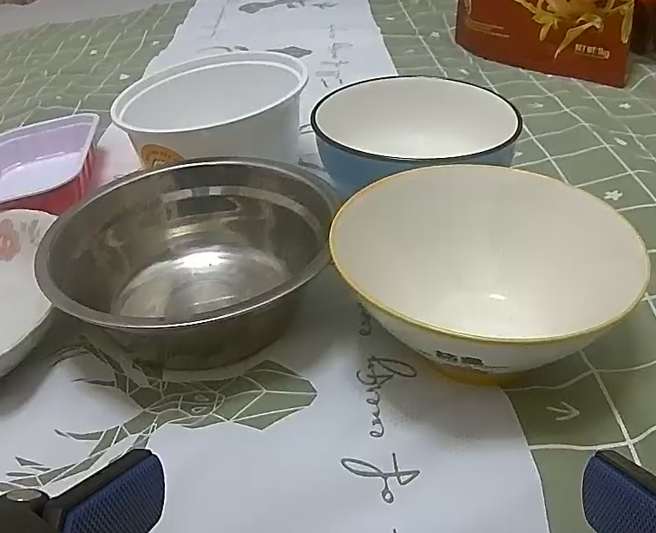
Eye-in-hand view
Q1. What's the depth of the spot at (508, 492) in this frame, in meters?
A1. Approx. 0.251 meters

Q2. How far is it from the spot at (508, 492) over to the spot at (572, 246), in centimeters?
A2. Approx. 14.2 centimeters

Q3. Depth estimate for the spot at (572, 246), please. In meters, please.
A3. Approx. 0.328 meters

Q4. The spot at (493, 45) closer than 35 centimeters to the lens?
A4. Nope

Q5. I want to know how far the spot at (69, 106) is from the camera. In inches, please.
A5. Approx. 27.0 inches

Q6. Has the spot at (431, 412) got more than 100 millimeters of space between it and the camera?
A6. Yep

